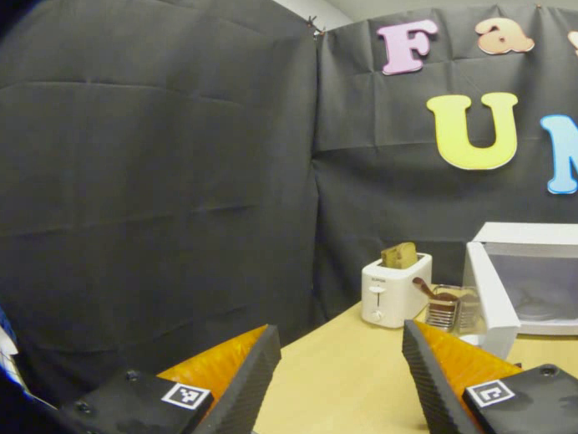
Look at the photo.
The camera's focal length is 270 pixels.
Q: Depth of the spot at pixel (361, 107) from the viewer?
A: Looks like 102 cm.
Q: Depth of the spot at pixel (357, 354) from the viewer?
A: Looks like 50 cm.
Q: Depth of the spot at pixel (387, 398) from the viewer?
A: Looks like 34 cm.
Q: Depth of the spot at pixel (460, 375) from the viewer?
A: Looks like 7 cm.
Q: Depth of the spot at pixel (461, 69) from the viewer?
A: Looks like 75 cm.
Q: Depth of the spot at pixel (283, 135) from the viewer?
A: Looks like 99 cm.
